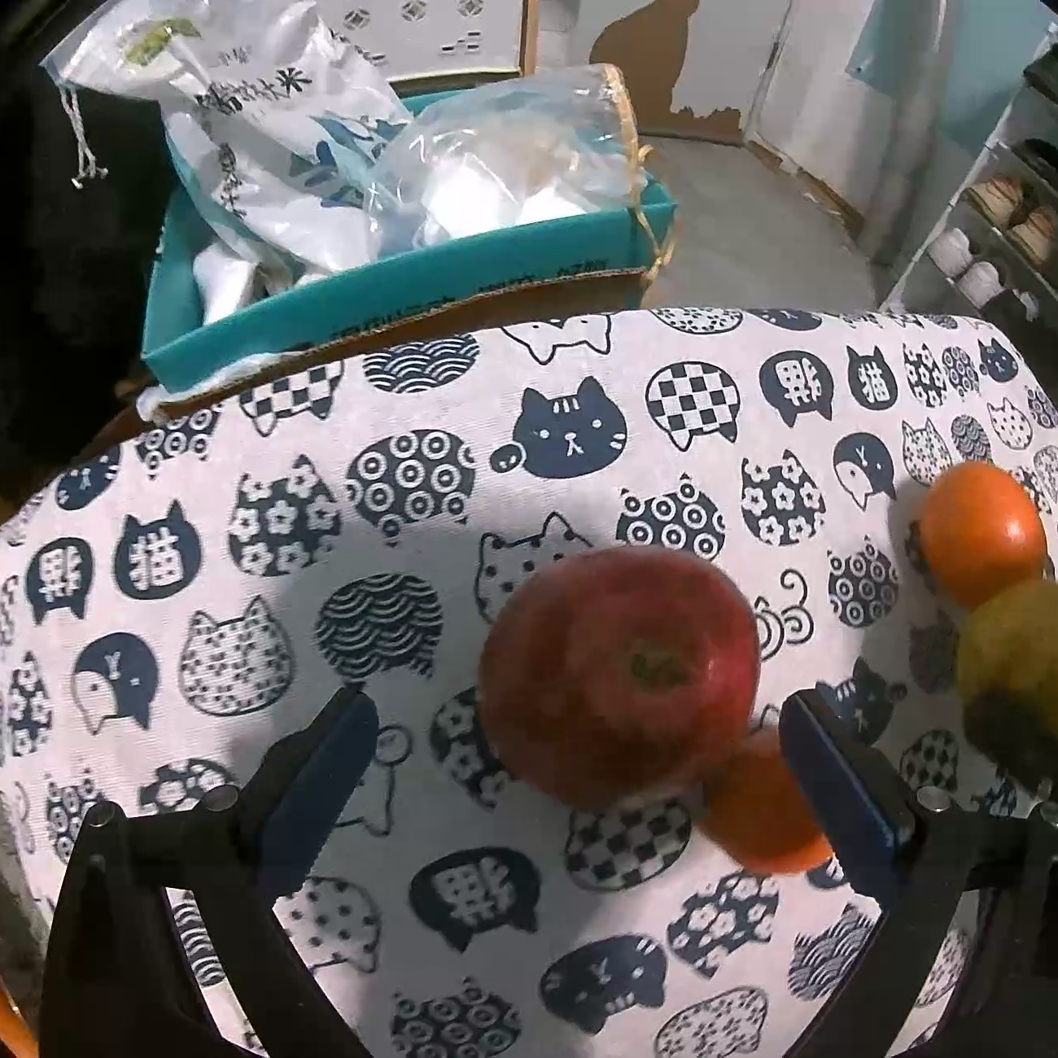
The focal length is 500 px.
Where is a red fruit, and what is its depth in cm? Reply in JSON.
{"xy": [621, 662], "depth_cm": 9.6}
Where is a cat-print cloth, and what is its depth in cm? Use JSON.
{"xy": [173, 608], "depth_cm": 12.5}
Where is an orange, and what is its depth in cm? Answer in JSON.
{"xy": [978, 523], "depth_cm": 14.1}
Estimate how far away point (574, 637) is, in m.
0.098
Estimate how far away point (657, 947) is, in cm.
12.0
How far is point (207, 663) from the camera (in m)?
0.124
